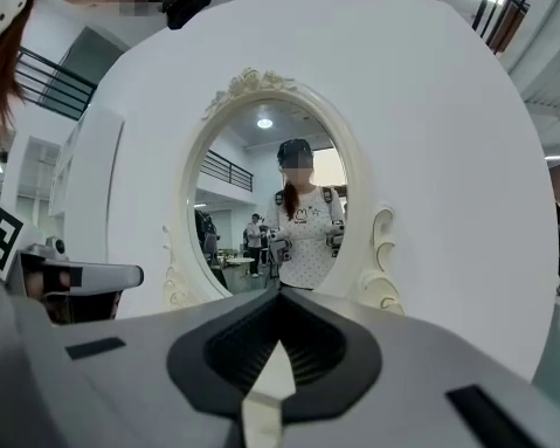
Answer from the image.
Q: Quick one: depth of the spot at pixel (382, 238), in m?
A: 0.305
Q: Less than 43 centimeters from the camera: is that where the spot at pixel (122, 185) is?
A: no
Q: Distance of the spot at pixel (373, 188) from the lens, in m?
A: 0.312
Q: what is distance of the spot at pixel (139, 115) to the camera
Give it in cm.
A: 69.0
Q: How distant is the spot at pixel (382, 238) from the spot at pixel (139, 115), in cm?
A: 119.2
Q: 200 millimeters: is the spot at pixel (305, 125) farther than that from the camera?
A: yes
